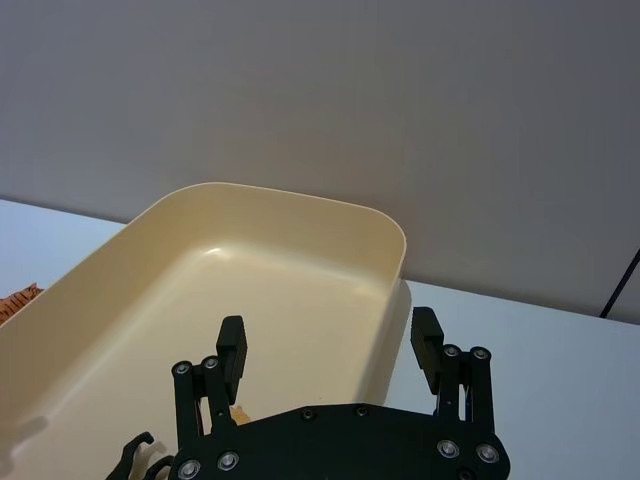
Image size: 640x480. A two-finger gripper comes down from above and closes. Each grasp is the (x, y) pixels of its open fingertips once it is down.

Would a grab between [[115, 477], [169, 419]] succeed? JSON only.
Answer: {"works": true}

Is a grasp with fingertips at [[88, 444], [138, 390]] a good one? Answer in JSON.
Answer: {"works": false, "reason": "misses"}

